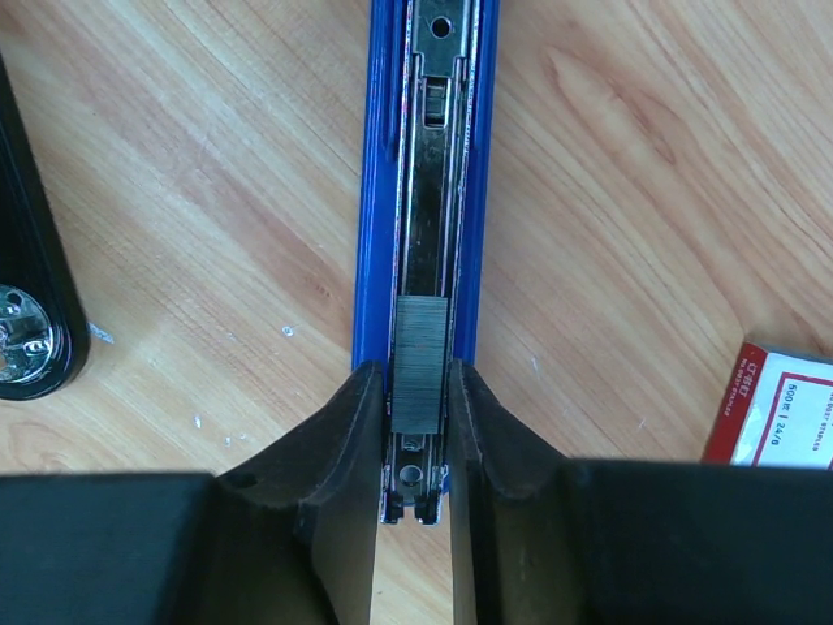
Is the box at (798, 402) leftward or rightward of the gripper? Format: JSON
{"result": "right"}
Estimate depth: the box at (798, 402). Measure in mm. Format: JSON
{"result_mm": 166}
